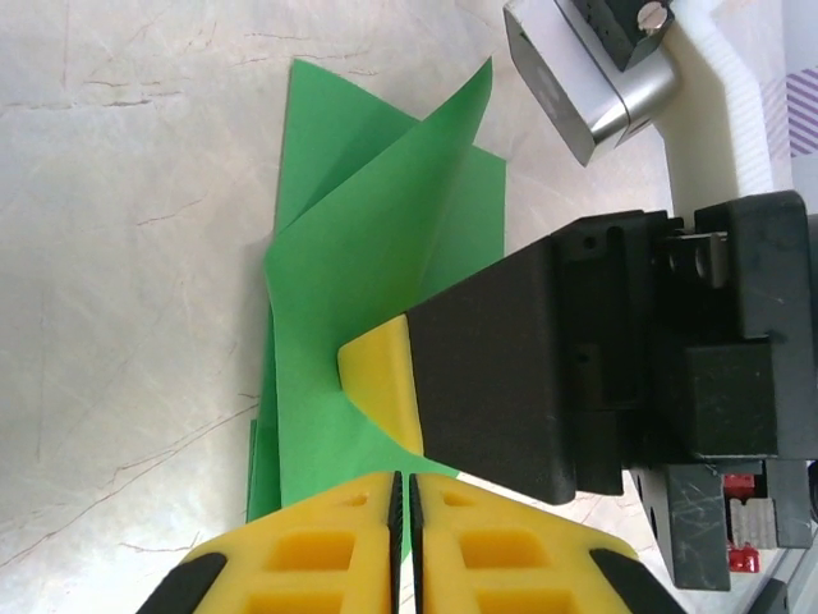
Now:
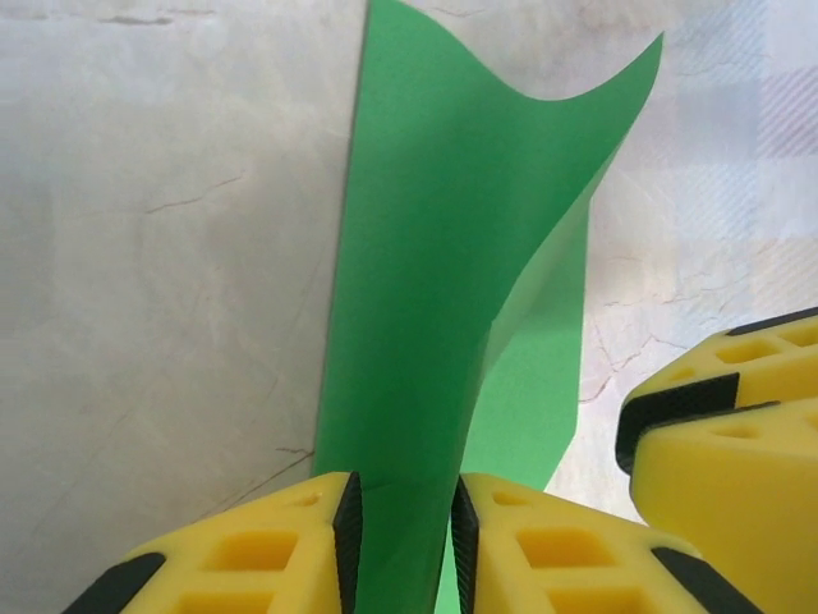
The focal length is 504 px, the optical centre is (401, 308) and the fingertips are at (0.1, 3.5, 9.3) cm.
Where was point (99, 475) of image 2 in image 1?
[109, 401]
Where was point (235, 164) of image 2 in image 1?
[198, 191]
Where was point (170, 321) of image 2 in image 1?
[156, 298]
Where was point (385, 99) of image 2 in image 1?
[310, 139]
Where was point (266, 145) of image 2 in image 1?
[220, 177]
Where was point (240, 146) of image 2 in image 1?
[202, 179]
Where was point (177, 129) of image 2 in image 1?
[156, 170]
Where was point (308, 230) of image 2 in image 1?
[254, 235]
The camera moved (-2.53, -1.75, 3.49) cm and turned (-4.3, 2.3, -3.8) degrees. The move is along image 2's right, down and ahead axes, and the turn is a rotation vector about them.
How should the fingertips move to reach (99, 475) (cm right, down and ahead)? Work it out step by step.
Match in image 1: (109, 401)
Lens distortion: small
Corrected for the turn = (109, 401) rotated by (4.3, -2.3, 3.8) degrees = (80, 344)
Shift in y = 344 − 475 = -131 px
Pixels from centre = 344 − 308 = 36 px
Depth = (focal length × move down − pixels from centre × move ahead) ÷ shift = (504 × (-1.75) − 36 × 3.49) ÷ (-131) = (-882 − 125.64) ÷ (-131) = -1007.64 ÷ (-131) = 7.7 cm
Right of the camera = (x − centre x) × depth ÷ focal length = (99 − 401) × 7.7 ÷ 504 = -4.6 cm
Down from the camera = (y − centre y) × depth ÷ focal length = (475 − 308) × 7.7 ÷ 504 = 2.6 cm
From the fingertips = (right, down, depth) − fingertips = (-4.6, 2.6, 7.7) − (0.1, 3.5, 9.3) = (-4.7, -0.9, -1.6) cm
Would the fingertips close on that exact spot? maybe
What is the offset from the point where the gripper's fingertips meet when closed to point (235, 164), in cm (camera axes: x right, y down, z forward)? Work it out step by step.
Match in image 1: (198, 191)
Lens distortion: small
Corrected for the turn = (198, 191) rotated by (4.3, -2.3, 3.8) degrees = (179, 133)
Shift in x = 179 − 235 = -56 px
Pixels from centre = 179 − 401 = -222 px
Depth = (focal length × move right − pixels from centre × move ahead) ÷ shift = (504 × (-2.53) − (-222) × 3.49) ÷ (-56) = (-1275.12 − (-774.78)) ÷ (-56) = -500.34 ÷ (-56) = 8.9 cm
Right of the camera = (x − centre x) × depth ÷ focal length = (235 − 401) × 8.9 ÷ 504 = -2.9 cm
Down from the camera = (y − centre y) × depth ÷ focal length = (164 − 308) × 8.9 ÷ 504 = -2.5 cm
From the fingertips = (right, down, depth) − fingertips = (-2.9, -2.5, 8.9) − (0.1, 3.5, 9.3) = (-3.0, -6.0, -0.4) cm
Would the fingertips close on that exact spot? no
